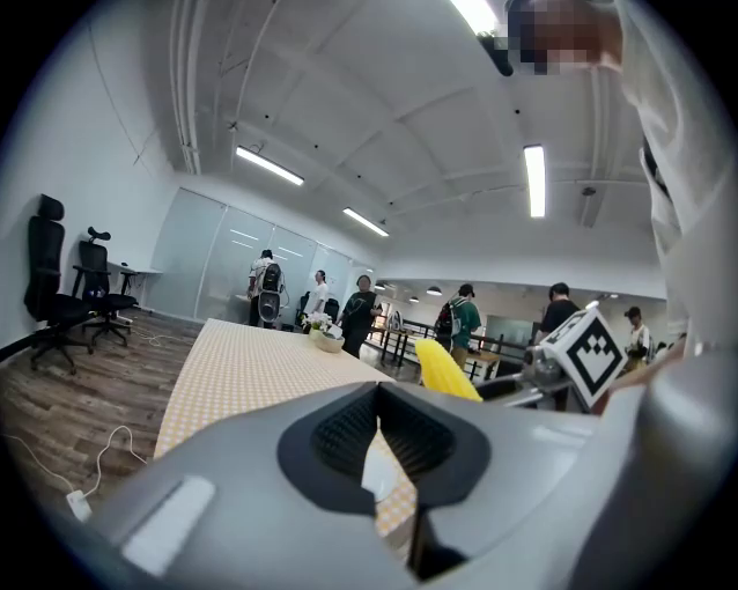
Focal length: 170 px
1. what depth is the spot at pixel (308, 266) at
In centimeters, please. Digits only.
408.1
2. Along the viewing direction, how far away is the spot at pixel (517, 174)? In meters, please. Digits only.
2.107
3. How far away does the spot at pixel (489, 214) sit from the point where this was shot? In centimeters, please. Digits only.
339.4
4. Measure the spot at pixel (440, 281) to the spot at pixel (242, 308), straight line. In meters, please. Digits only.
4.677
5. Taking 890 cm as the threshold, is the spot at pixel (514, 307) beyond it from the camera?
No
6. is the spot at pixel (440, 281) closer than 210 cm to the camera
No
